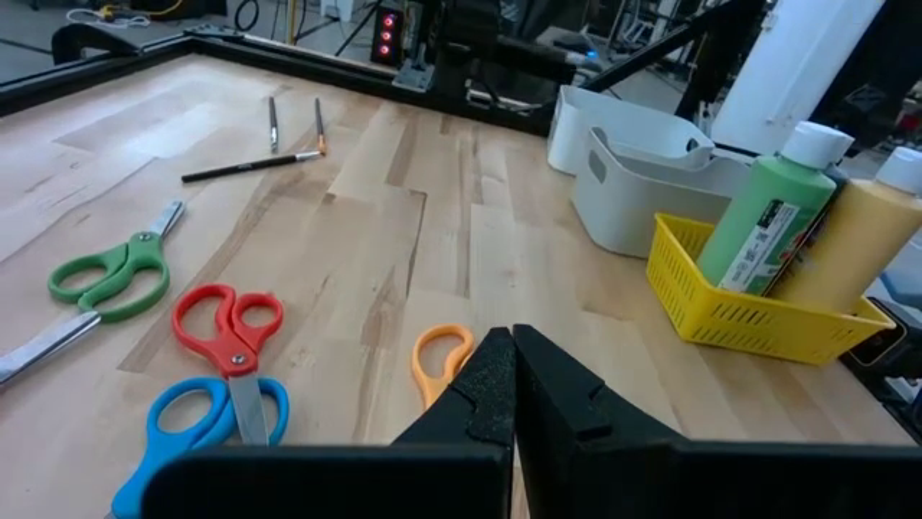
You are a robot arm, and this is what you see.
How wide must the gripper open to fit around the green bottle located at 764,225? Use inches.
Around 1.9 in across.

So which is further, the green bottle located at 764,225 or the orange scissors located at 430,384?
I think the green bottle.

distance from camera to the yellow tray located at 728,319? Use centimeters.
The depth is 33.0 cm.

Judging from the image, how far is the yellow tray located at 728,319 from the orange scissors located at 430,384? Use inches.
Roughly 8.7 in in a straight line.

